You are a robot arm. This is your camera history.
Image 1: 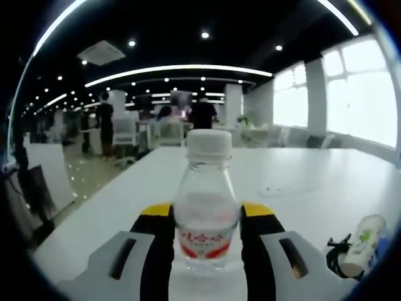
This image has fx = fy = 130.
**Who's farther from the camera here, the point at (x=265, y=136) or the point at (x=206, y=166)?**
the point at (x=265, y=136)

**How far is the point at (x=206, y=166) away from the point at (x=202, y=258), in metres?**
roughly 0.09 metres

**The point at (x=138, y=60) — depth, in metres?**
roughly 2.89 metres

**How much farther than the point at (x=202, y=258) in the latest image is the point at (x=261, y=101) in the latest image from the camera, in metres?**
roughly 4.68 metres

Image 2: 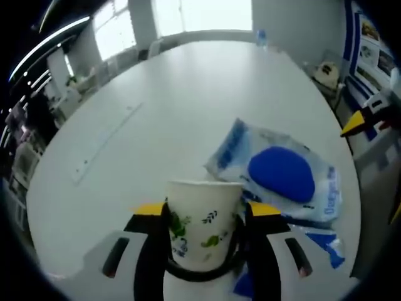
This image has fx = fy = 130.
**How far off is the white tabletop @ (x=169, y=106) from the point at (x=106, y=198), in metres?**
roughly 0.24 metres

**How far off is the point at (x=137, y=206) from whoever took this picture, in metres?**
roughly 0.16 metres

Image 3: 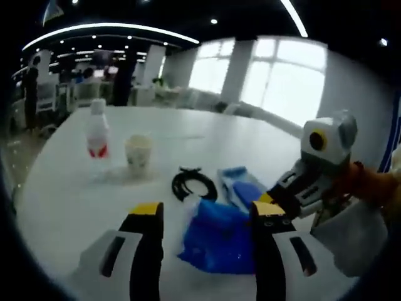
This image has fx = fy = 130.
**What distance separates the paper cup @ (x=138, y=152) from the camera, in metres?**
roughly 0.25 metres

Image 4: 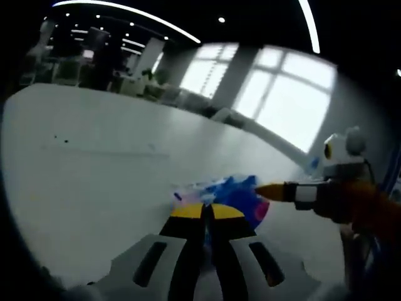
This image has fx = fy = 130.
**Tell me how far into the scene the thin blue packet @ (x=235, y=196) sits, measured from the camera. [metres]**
roughly 0.16 metres

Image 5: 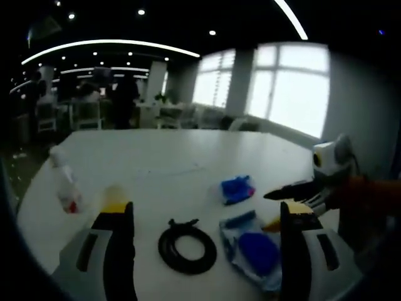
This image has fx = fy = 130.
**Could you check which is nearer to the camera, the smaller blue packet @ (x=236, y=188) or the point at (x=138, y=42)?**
the smaller blue packet @ (x=236, y=188)

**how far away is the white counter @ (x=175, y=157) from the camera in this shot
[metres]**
roughly 0.58 metres

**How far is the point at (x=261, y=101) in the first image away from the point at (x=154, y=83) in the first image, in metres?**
roughly 4.37 metres

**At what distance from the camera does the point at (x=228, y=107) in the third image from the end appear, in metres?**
roughly 1.49 metres

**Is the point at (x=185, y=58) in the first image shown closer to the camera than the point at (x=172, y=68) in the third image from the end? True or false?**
true

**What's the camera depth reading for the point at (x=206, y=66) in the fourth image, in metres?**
roughly 3.26 metres

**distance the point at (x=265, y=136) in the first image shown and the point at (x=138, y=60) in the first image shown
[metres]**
roughly 3.90 metres

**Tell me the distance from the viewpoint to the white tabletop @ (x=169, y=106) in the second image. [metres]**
roughly 0.31 metres

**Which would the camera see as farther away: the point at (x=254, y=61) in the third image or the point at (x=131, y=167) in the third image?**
the point at (x=254, y=61) in the third image

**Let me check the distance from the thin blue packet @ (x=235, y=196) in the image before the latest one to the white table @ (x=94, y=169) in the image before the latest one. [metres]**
roughly 0.20 metres

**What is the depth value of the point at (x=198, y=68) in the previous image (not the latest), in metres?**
roughly 3.45 metres

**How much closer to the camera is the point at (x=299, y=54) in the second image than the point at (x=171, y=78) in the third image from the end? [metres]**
3.94 metres

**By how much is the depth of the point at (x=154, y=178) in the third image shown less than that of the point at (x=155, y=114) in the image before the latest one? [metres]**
0.25 metres

